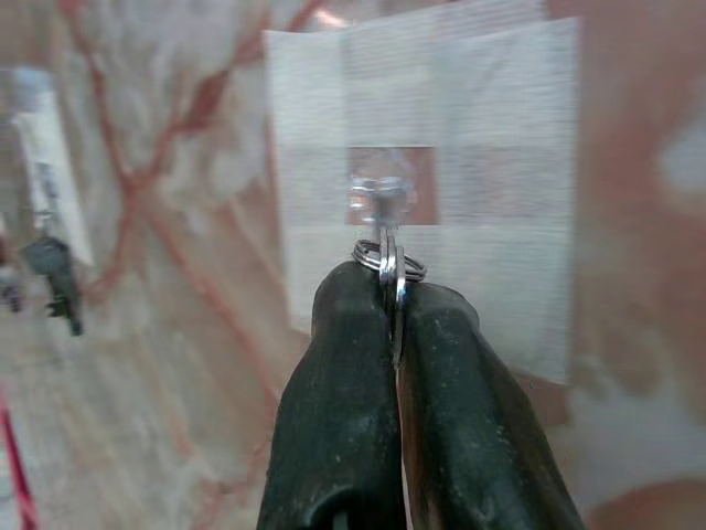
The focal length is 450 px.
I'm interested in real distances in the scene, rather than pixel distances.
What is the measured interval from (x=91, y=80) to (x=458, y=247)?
226 millimetres

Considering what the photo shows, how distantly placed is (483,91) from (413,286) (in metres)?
0.049

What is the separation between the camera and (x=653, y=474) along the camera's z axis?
10.2 cm

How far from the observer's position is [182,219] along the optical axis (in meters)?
0.210

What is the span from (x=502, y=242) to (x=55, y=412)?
53.8 centimetres

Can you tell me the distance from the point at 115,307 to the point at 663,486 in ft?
0.973

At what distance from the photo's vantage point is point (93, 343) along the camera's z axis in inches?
13.28

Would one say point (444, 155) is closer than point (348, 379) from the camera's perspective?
No

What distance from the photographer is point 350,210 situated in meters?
0.140

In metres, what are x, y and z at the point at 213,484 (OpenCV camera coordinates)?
(-0.083, 0.128, 0.258)

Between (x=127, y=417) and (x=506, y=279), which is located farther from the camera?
(x=127, y=417)

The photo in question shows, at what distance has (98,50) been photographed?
22.4 centimetres

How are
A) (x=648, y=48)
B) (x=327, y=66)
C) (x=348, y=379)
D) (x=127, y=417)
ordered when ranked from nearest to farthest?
(x=348, y=379) → (x=648, y=48) → (x=327, y=66) → (x=127, y=417)

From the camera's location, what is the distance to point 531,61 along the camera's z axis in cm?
9.7

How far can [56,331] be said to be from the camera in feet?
1.298

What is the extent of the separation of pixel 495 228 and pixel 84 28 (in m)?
0.237

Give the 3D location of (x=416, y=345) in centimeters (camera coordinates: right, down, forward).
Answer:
(1.0, 1.3, 7.3)

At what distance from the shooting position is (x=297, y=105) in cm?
14.5

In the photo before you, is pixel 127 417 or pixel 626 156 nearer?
pixel 626 156

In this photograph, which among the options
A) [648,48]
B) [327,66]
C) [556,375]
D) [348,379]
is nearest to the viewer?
[348,379]

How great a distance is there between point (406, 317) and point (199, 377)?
0.599ft

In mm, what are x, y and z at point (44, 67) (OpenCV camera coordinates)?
(-190, -119, 273)

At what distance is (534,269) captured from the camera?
10.8 centimetres
